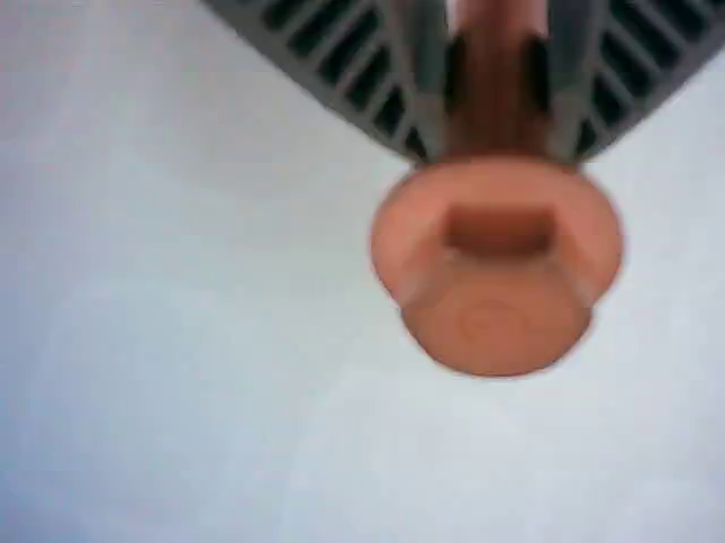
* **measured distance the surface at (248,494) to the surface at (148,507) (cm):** 5
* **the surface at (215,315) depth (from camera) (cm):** 23
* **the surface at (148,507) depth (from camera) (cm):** 24
